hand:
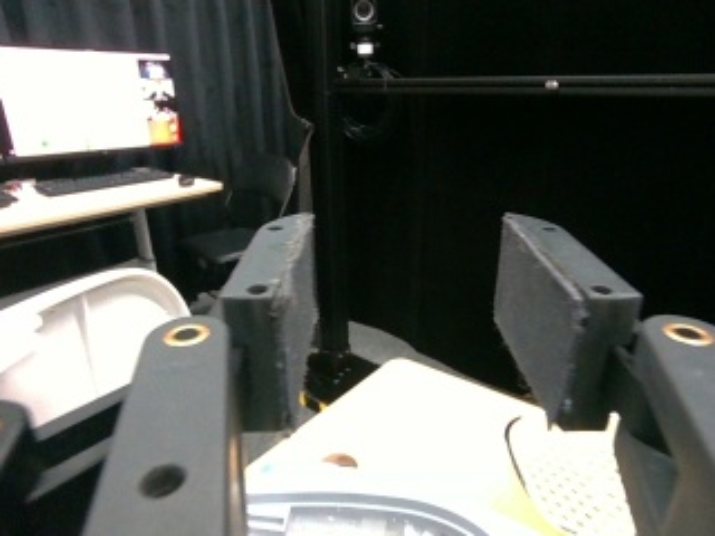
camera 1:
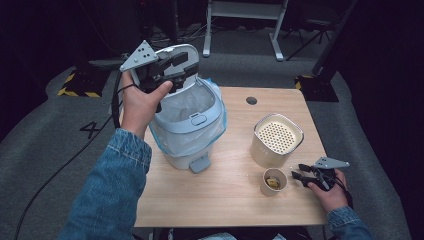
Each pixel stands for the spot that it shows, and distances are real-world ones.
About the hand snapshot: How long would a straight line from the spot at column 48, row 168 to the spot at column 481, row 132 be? It's about 164.7 cm.
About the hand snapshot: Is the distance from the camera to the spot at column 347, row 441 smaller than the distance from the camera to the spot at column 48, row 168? Yes.
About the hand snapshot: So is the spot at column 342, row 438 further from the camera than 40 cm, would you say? Yes.
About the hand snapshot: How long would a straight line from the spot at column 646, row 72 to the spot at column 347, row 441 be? Close to 91.4 cm.
